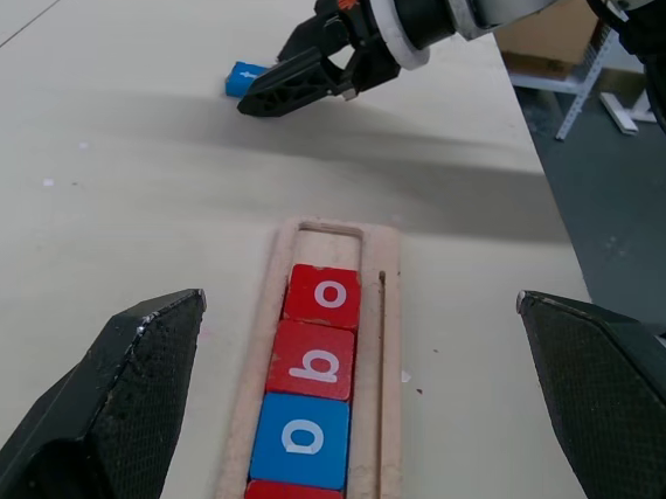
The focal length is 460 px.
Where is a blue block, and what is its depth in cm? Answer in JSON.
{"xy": [300, 448], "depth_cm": 14.3}
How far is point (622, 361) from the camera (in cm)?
6.7
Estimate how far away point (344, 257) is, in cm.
20.5
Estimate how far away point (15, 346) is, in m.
0.159
